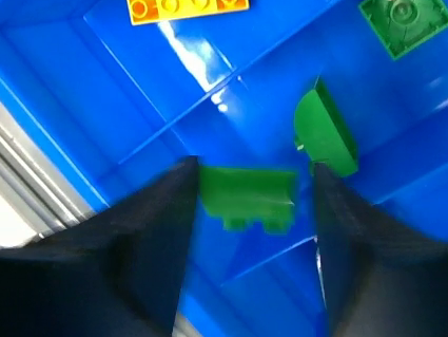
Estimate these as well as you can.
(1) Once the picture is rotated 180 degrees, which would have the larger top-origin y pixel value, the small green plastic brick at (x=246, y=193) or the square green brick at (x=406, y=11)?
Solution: The square green brick.
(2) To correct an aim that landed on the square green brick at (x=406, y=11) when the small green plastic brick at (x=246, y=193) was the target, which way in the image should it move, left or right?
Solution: Left.
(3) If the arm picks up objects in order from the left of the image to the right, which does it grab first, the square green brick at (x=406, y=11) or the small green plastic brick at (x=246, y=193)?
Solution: The small green plastic brick.
